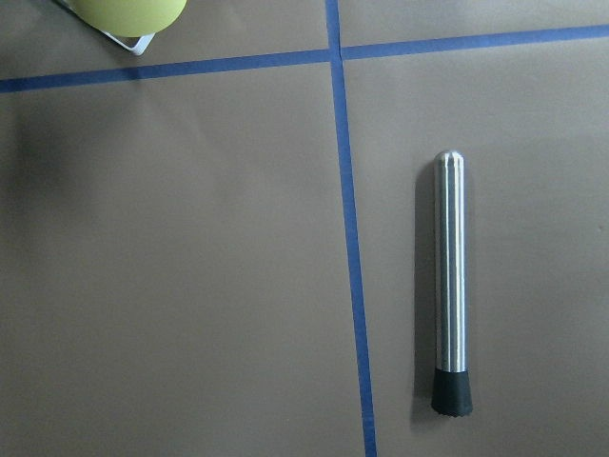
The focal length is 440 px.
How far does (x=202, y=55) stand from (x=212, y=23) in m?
0.03

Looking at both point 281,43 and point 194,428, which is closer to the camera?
point 281,43

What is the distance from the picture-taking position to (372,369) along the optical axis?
0.37 meters

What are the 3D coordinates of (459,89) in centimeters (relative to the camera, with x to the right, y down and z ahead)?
(12.3, -11.2, 35.2)

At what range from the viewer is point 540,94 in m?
0.35

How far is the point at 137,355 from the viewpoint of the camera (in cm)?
36.1

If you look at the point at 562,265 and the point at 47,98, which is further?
the point at 562,265

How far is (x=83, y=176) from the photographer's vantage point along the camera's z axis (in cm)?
34.8

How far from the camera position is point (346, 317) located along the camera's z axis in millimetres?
364

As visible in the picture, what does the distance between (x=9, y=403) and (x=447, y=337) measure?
359 millimetres

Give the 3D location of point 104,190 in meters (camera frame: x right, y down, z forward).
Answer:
(-0.158, -0.032, 0.349)

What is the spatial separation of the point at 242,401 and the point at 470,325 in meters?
0.20

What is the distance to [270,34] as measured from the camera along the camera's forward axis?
0.34m

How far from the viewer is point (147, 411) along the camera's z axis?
1.197ft

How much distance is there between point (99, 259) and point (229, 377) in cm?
14.2

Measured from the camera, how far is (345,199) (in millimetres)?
356

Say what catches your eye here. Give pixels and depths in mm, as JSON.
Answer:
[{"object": "steel muddler", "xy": [451, 285], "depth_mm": 348}]
